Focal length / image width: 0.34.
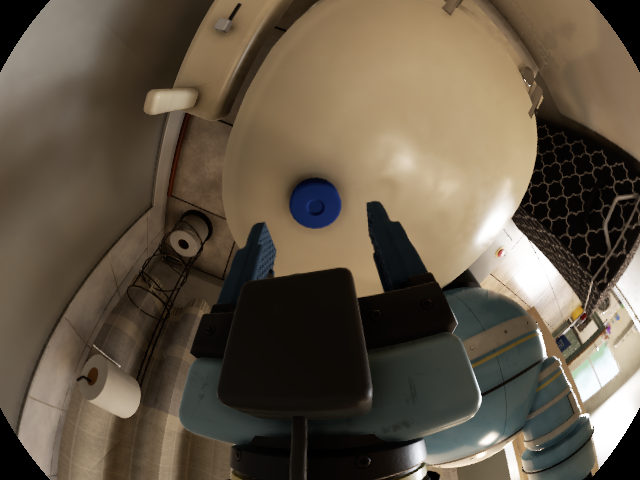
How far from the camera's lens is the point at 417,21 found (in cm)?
10.0

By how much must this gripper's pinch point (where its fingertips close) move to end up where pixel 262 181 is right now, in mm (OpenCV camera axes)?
(-50, -43, 28)

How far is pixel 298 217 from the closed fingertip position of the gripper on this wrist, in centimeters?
3.8

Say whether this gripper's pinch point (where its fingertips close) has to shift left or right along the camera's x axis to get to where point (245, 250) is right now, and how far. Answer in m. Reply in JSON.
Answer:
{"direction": "left", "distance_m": 0.044}

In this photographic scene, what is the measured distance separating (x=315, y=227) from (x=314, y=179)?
0.142ft

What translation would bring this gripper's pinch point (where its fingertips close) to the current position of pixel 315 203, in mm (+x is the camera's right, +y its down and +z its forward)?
(-3, -22, 26)

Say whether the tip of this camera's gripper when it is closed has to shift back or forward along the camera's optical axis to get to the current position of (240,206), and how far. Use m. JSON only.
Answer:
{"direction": "forward", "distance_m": 0.042}

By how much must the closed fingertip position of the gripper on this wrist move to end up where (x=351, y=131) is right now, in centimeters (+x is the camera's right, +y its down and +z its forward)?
(2.7, -7.9, 0.3)

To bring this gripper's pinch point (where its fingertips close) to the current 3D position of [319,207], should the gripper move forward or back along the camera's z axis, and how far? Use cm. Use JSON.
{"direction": "forward", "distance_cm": 2.9}

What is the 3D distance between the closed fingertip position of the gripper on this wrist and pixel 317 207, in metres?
0.04

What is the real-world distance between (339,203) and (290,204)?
0.04 metres

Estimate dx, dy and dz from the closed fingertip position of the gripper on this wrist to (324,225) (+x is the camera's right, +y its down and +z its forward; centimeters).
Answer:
(0.5, -0.4, 3.7)

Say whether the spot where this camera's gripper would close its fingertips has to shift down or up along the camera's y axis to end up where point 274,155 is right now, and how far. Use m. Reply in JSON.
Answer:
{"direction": "up", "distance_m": 0.063}

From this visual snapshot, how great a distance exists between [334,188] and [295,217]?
4.2cm

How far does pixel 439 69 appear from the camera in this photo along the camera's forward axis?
0.407 feet

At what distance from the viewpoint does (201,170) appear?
1.921ft

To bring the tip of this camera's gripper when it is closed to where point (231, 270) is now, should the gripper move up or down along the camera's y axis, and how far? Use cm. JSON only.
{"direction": "down", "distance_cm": 2.6}

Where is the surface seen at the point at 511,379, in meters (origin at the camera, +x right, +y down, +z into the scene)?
(0.346, 0.252, 0.224)

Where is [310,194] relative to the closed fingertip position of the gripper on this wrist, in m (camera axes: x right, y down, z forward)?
(-0.007, -0.029, 0.019)

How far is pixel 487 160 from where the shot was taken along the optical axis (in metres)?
0.17
